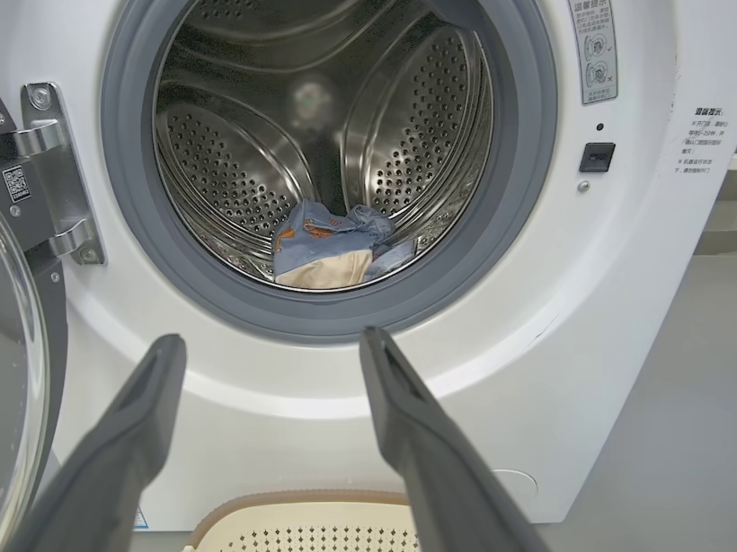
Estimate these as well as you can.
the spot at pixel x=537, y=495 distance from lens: 51.9 cm.
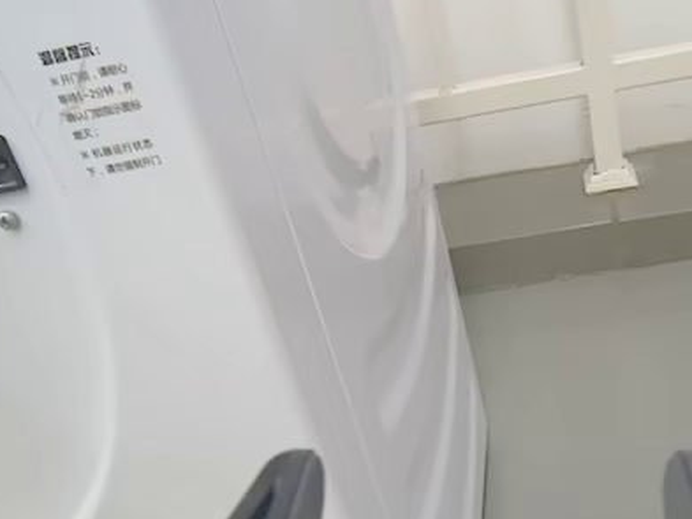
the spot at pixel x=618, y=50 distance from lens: 106.5 cm.
